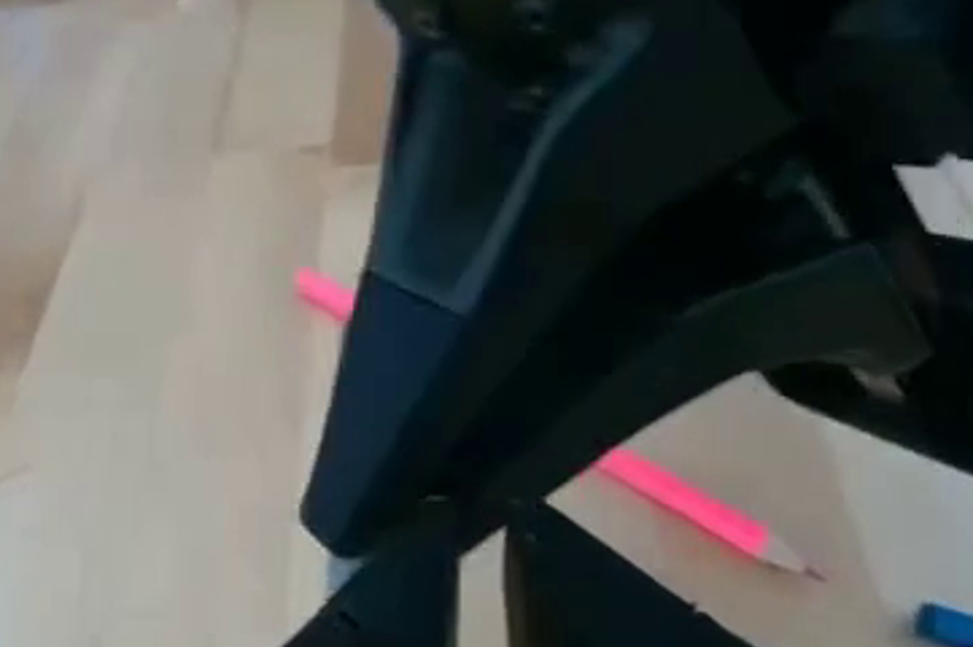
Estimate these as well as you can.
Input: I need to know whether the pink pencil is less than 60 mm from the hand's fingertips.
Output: Nope
